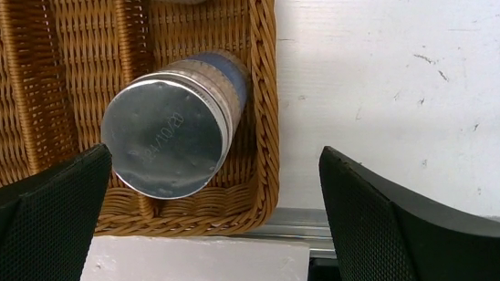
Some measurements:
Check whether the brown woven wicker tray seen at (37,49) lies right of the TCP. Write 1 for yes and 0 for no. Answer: 0
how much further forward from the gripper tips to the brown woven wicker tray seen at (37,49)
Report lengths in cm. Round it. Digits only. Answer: 14
